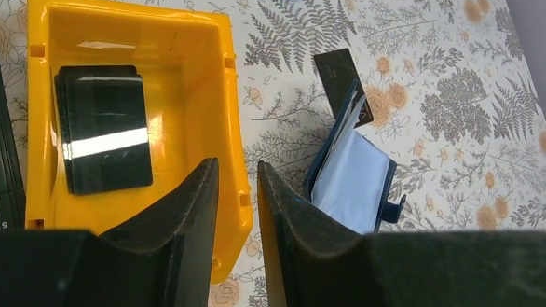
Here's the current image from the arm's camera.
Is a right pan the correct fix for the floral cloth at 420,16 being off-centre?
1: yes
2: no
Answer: 1
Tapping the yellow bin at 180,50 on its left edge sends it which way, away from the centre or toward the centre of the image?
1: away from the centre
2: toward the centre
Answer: 2
